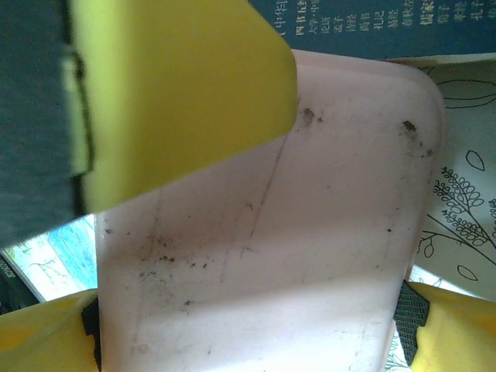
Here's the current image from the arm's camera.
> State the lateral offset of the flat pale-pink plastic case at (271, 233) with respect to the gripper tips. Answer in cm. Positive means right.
0.4
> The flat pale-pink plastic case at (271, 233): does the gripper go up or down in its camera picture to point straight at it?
up
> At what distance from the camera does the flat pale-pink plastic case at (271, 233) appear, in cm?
7.4
